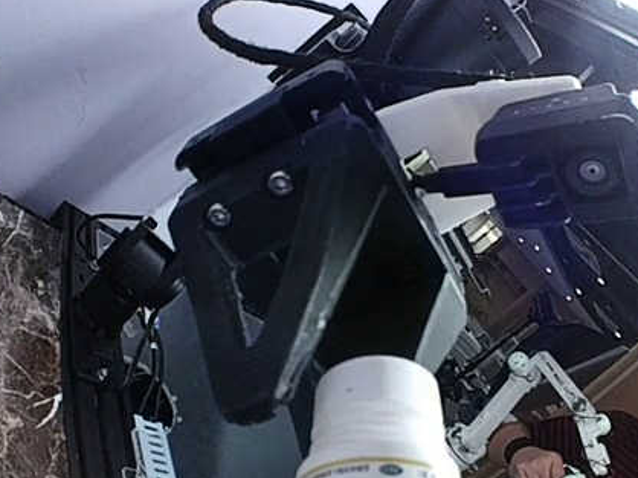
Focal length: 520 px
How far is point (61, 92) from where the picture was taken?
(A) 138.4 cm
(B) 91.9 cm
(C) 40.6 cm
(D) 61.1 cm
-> (D) 61.1 cm
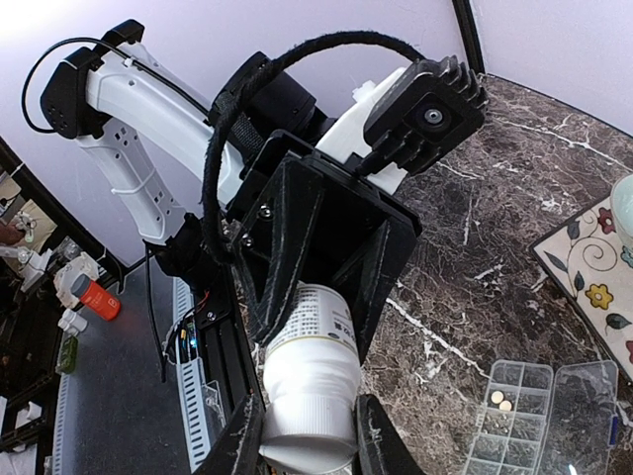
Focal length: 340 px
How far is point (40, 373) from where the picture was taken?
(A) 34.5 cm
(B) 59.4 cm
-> (B) 59.4 cm
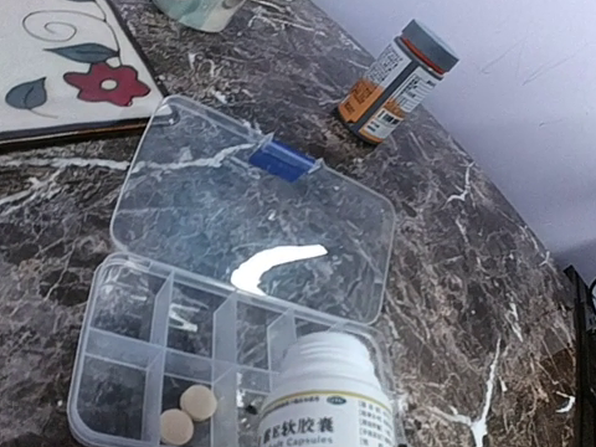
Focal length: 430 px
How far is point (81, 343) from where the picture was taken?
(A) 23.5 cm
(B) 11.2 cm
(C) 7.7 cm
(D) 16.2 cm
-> (B) 11.2 cm
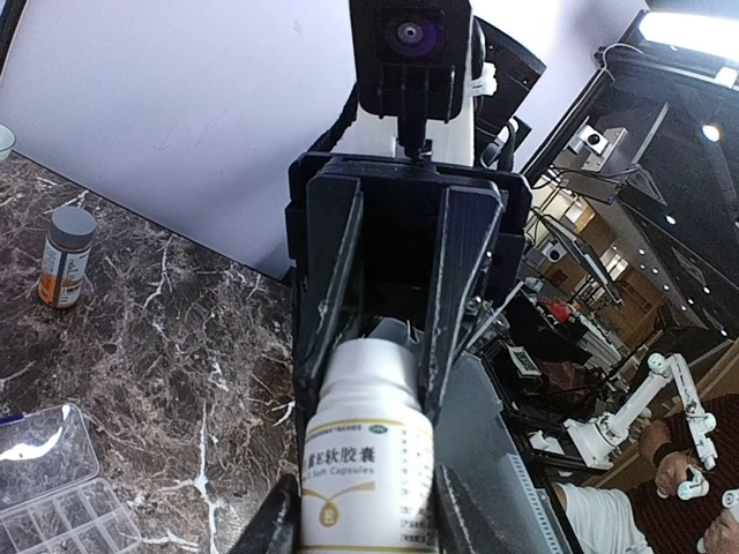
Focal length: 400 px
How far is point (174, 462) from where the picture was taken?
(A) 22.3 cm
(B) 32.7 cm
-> (B) 32.7 cm
